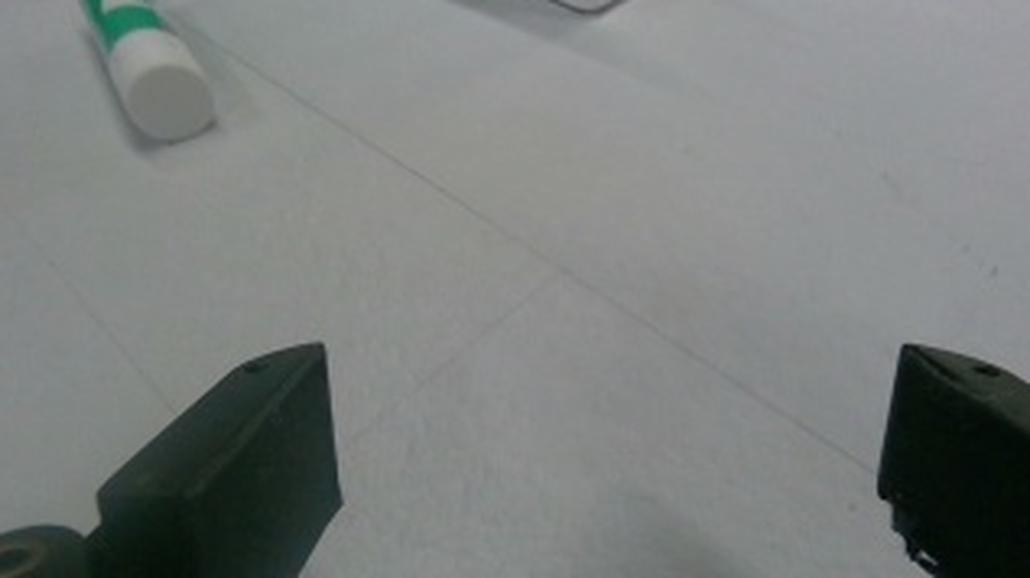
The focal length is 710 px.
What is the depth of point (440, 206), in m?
0.202
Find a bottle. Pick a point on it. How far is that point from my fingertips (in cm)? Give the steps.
Where the fingertips would meet: at (600, 384), depth: about 11.2 cm
Bottle: at (151, 63), depth: about 20.9 cm
Forward = object depth - fingertip depth = 20.9 - 11.2 = 9.7 cm
Right of the fingertips: about -12.6 cm
Down from the fingertips: about -9.0 cm
Distance = sqrt(forward^2 + right^2 + down^2) = sqrt(9.7^2 + (-12.6)^2 + (-9.0)^2) = 18.3 cm
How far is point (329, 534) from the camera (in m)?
0.144
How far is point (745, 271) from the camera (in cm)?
18.2
